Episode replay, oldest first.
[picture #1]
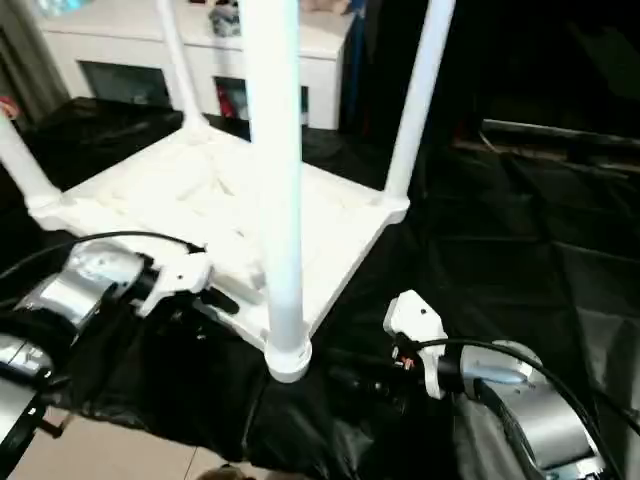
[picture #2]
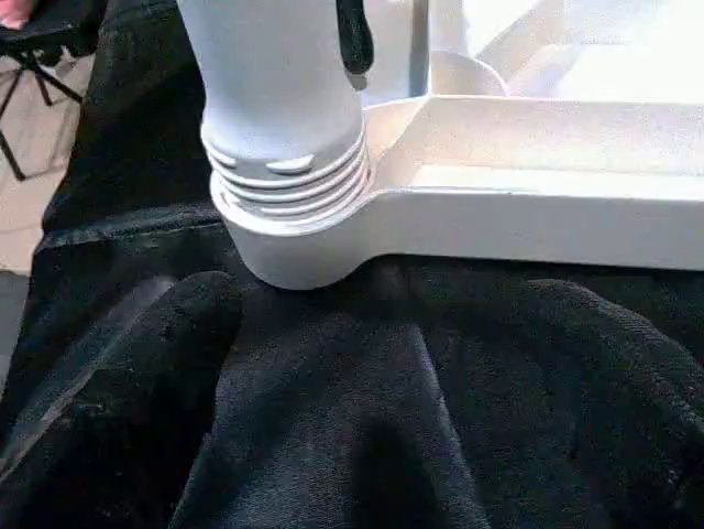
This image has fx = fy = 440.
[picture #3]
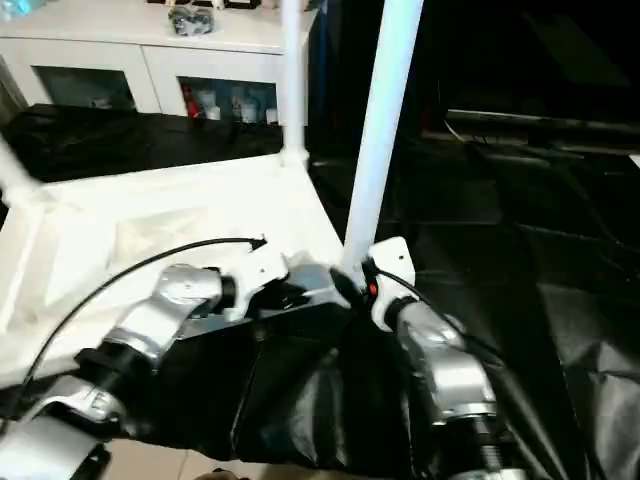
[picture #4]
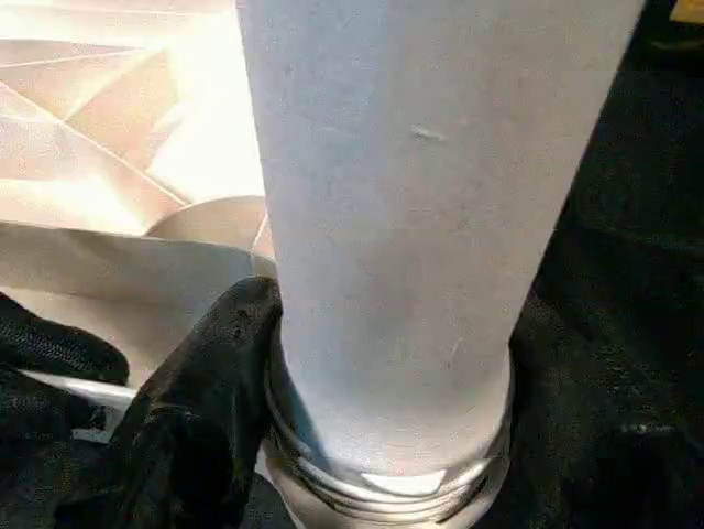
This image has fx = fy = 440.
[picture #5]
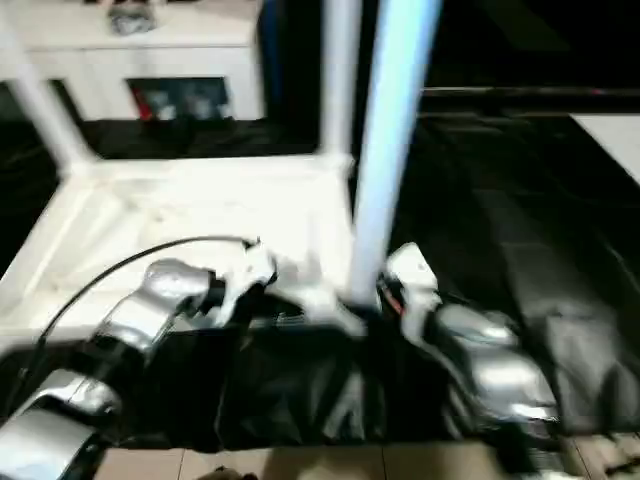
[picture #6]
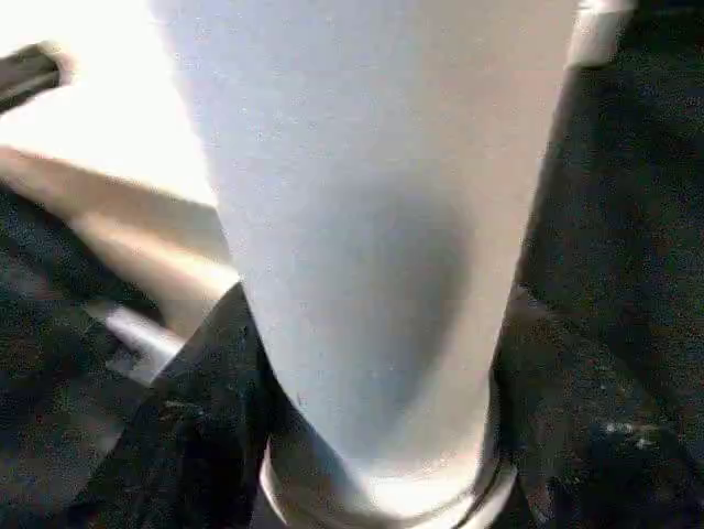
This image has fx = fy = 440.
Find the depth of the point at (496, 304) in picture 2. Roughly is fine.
151mm
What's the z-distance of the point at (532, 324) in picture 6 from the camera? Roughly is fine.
81mm
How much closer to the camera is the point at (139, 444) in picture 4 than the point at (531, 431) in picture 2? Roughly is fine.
65mm
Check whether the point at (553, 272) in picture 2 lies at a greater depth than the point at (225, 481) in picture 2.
yep
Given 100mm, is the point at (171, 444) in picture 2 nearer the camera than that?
yep
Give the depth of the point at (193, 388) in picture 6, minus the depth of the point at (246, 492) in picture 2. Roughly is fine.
-57mm
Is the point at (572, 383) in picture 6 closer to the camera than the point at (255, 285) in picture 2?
yep
